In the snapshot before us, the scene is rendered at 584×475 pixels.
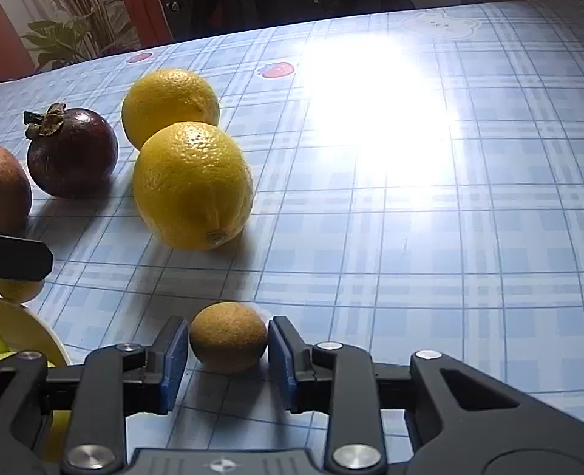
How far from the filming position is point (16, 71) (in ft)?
2.795

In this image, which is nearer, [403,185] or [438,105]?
[403,185]

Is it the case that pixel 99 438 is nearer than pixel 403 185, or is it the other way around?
pixel 99 438

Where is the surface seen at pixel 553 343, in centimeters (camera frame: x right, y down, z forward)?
(10.0, 4.0, 14.8)

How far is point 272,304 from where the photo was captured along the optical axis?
7.50 inches

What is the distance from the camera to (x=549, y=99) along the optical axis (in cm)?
23.6

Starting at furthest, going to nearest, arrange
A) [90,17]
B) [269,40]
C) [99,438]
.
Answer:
[90,17], [269,40], [99,438]

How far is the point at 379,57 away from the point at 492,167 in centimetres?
14.1

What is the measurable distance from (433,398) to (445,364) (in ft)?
0.056

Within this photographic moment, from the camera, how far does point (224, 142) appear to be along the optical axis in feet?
0.650

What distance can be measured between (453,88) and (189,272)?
0.193 metres

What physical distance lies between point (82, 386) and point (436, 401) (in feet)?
0.214

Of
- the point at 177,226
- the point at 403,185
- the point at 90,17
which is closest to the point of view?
the point at 177,226

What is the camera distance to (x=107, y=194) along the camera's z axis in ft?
0.892

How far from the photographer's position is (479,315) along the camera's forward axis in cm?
16.4

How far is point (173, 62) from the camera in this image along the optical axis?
0.388 meters

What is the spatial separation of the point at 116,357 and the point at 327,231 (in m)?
0.132

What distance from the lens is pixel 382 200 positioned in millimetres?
215

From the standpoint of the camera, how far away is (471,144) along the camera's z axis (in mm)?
226

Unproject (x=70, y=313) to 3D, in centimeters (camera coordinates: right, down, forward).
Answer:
(-11.3, 4.0, 21.1)

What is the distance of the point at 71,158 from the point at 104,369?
0.195 m

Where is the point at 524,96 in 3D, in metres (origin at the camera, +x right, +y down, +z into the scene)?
(0.146, -0.083, 0.243)

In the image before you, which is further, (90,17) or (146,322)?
(90,17)
